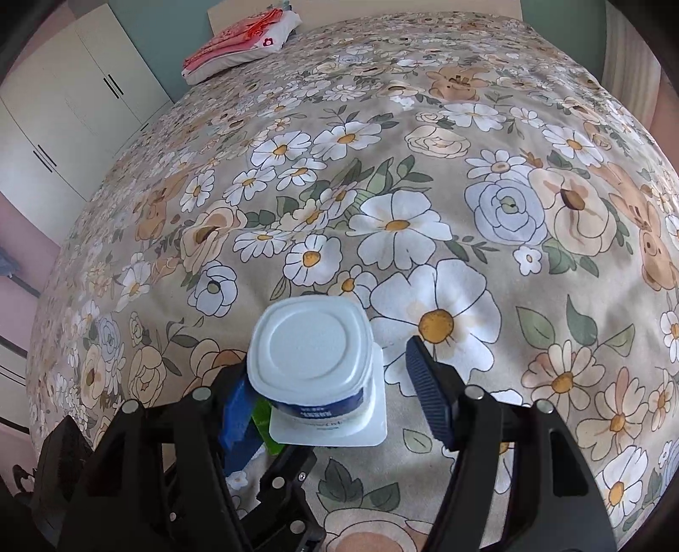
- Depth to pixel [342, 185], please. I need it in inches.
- Around 8.5 inches
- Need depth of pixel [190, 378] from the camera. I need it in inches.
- Around 6.4 inches
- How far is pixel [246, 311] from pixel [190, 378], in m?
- Around 0.070 metres
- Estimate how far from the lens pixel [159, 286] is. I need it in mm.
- Around 225 millimetres
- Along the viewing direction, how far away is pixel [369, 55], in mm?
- Around 429 millimetres
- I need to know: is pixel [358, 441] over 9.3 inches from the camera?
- No
